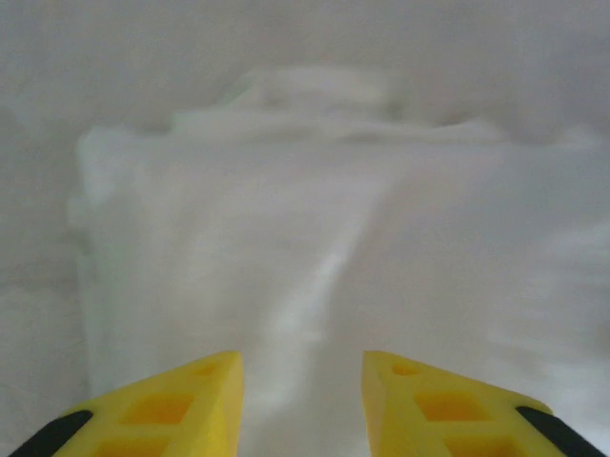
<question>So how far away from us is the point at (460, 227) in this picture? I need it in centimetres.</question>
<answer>About 21.3 cm</answer>
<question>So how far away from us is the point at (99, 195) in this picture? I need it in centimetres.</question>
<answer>About 15.1 cm</answer>
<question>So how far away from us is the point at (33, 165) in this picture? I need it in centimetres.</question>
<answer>About 14.5 cm</answer>
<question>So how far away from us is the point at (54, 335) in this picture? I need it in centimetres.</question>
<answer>About 14.2 cm</answer>
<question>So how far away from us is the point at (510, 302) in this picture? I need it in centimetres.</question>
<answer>About 22.1 cm</answer>
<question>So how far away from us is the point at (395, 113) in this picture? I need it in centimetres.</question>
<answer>About 20.5 cm</answer>
